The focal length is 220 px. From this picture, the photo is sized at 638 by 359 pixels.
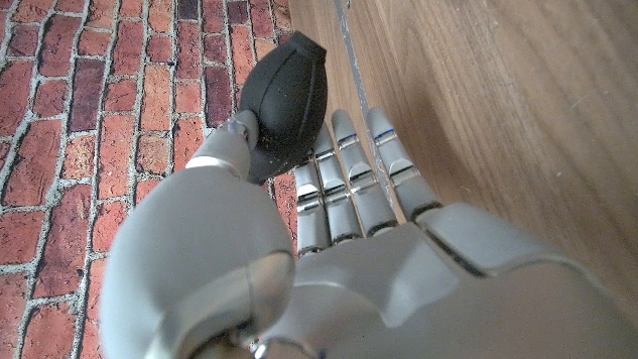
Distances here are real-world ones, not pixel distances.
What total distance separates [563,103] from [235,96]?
1.944ft

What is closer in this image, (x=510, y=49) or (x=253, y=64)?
(x=510, y=49)

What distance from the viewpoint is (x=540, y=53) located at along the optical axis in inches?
4.94

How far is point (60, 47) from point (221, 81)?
35.4 cm

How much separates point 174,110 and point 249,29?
0.322 metres

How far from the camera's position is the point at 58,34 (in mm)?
525

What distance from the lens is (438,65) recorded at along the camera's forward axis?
18.8cm

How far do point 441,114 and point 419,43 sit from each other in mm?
66

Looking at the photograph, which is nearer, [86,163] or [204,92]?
[86,163]

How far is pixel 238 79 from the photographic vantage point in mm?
601

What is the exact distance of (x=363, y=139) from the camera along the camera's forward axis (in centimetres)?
31.5

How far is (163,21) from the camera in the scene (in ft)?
2.016

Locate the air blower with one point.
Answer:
[286, 93]

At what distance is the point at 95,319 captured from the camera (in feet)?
1.182

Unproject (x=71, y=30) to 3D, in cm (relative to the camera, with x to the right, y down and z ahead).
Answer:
(-60.0, -33.0, 53.7)

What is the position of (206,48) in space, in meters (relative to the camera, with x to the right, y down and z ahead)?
(-0.308, -0.326, 0.611)

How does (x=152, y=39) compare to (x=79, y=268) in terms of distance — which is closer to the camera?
(x=79, y=268)

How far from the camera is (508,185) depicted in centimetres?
14.4
